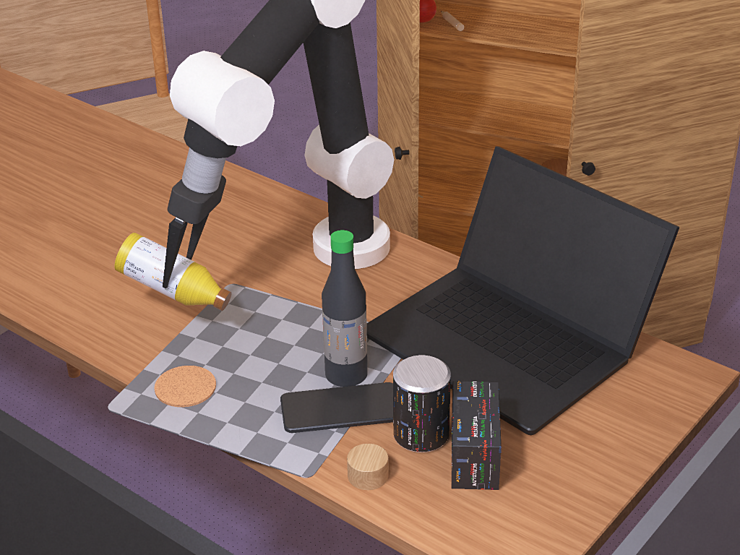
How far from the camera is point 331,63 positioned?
1.842m

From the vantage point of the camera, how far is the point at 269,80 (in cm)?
170.9

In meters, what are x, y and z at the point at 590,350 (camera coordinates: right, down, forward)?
(0.314, 0.104, 1.846)

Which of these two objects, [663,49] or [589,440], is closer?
[589,440]

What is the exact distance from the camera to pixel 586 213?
1.865m

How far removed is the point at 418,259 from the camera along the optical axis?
206.5cm

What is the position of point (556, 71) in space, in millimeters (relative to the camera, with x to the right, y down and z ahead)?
(435, -478, 3021)

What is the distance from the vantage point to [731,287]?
3254 mm

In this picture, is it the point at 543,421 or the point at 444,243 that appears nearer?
the point at 543,421

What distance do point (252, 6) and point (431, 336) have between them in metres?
3.082

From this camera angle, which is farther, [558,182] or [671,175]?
[671,175]

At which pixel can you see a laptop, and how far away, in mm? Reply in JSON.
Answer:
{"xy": [537, 292], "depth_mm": 1927}

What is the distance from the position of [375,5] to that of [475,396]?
324.4 centimetres

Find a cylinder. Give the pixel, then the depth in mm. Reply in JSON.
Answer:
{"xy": [367, 466], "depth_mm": 1632}

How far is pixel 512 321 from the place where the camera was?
74.97 inches

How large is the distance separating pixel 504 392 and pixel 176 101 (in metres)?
0.587

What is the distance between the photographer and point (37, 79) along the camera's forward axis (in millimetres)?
3000

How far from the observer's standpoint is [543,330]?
1.886 m

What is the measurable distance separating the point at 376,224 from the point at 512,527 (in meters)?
0.655
